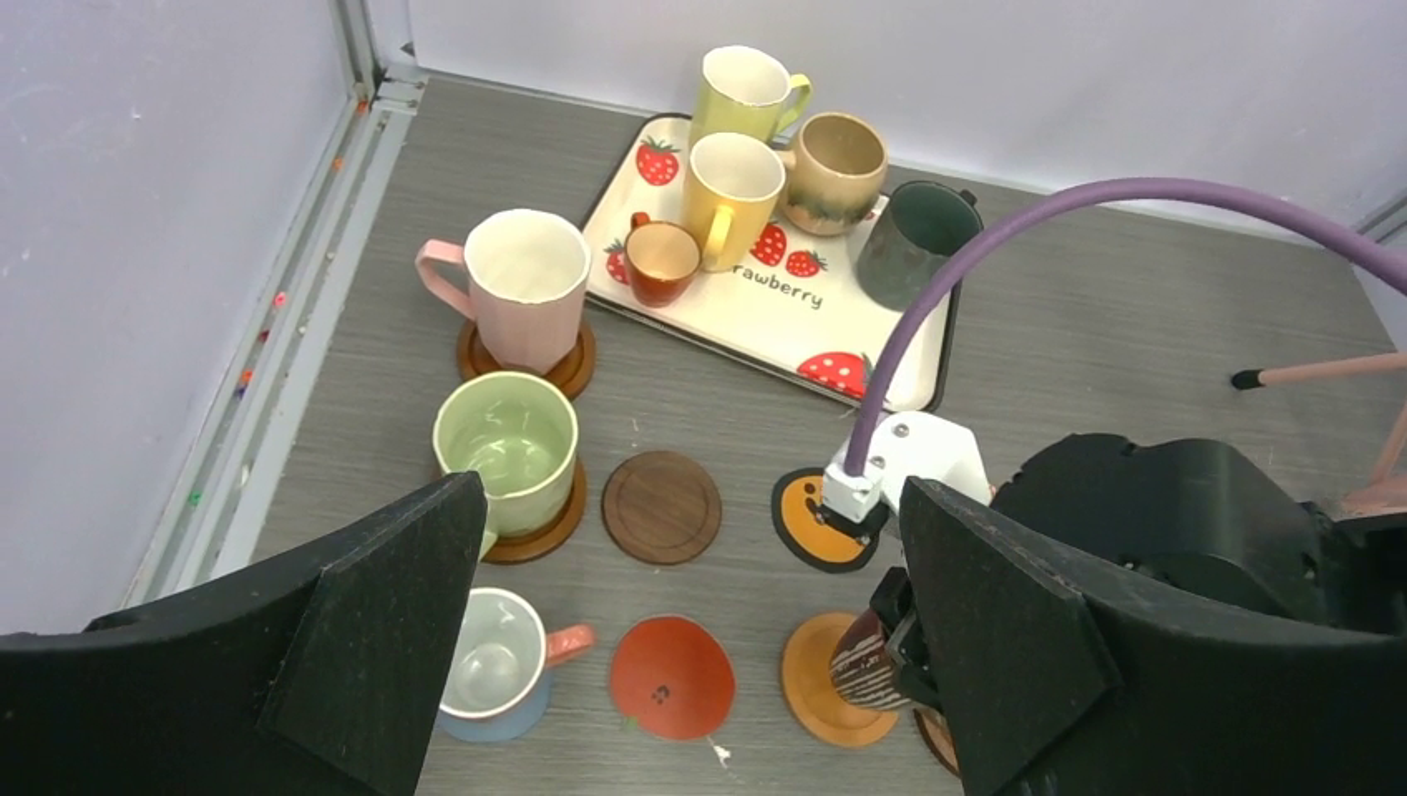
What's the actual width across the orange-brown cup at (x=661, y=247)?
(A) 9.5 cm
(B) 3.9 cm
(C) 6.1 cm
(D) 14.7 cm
(C) 6.1 cm
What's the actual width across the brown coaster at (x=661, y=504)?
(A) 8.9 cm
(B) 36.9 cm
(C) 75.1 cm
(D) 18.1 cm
(A) 8.9 cm
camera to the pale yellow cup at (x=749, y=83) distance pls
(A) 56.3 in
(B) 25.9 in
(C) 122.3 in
(B) 25.9 in
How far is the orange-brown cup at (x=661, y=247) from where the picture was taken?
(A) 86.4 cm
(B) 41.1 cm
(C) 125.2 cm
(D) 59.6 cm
(D) 59.6 cm
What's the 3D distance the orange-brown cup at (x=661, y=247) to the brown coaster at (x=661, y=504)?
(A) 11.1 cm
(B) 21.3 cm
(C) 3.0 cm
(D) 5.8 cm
(B) 21.3 cm
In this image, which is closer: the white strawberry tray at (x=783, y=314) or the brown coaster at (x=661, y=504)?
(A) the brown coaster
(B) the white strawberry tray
(A) the brown coaster
